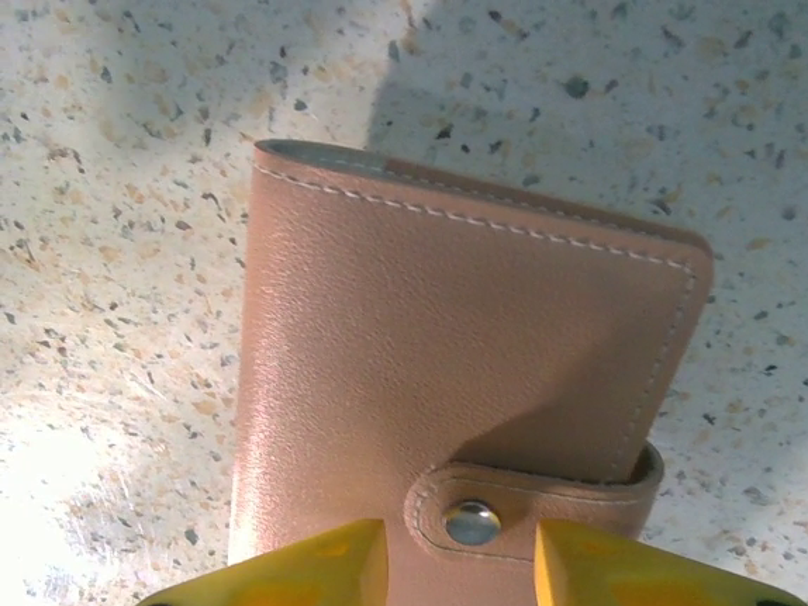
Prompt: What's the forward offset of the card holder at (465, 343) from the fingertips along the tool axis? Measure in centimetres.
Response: Roughly 1.0 cm

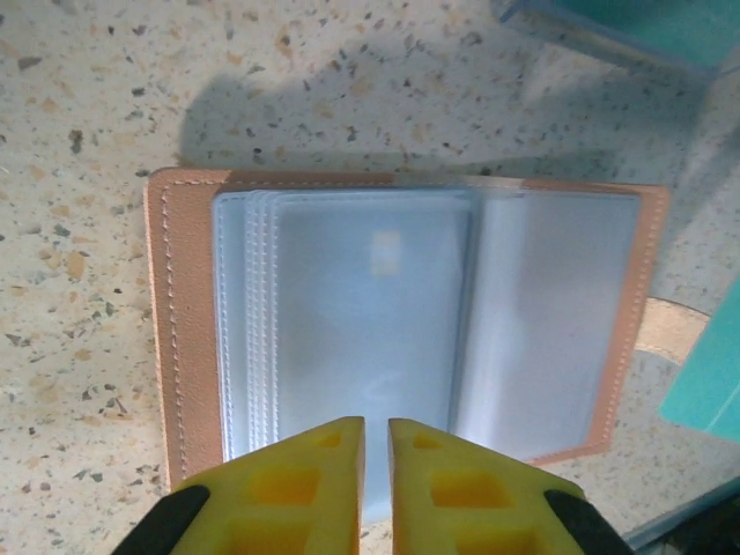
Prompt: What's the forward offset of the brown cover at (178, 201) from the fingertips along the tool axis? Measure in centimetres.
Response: Roughly 2.0 cm

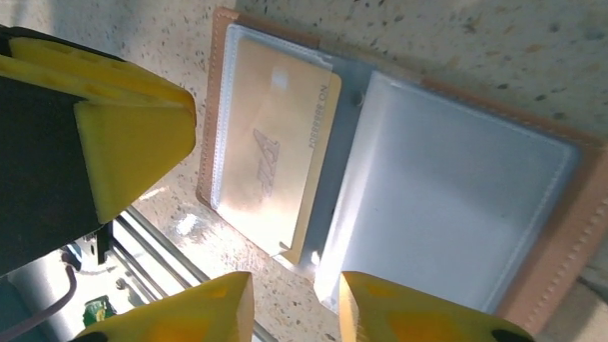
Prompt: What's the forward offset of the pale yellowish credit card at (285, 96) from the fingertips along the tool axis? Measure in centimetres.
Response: Roughly 7.5 cm

